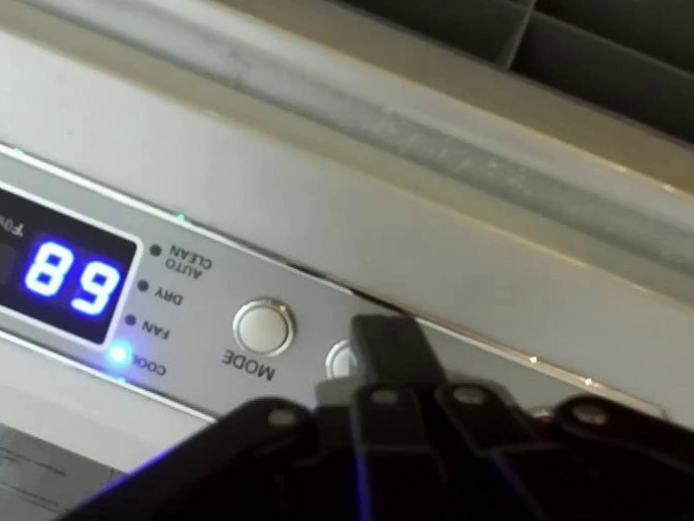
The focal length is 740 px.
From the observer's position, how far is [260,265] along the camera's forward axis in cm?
18.3

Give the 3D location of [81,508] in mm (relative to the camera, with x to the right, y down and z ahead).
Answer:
(-35, 33, 95)

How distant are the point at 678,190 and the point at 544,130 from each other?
3.5 centimetres

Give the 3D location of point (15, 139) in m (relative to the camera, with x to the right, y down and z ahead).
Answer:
(-0.081, -0.030, 0.174)

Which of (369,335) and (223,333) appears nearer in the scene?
(369,335)

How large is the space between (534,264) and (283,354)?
0.066 metres

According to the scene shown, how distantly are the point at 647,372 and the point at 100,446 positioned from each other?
0.143 metres

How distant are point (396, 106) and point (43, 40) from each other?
87mm

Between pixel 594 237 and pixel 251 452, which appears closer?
pixel 251 452

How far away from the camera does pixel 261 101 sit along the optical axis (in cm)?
18.7

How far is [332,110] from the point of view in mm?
187

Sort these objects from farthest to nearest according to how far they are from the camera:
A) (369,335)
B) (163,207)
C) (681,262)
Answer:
(681,262)
(163,207)
(369,335)

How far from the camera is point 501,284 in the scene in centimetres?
18.7

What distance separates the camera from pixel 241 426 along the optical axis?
116 mm

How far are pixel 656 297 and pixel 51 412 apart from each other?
15.7cm

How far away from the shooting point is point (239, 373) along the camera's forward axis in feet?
0.624

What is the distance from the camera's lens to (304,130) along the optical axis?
0.185 meters

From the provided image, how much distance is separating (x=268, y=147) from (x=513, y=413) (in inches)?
3.39

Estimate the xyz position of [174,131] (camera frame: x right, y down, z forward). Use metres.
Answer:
(-0.042, -0.031, 0.175)

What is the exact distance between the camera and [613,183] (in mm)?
190

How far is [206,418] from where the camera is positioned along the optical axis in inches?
7.61

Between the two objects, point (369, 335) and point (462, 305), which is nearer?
point (369, 335)

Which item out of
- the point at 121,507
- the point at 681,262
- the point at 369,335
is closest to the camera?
the point at 121,507
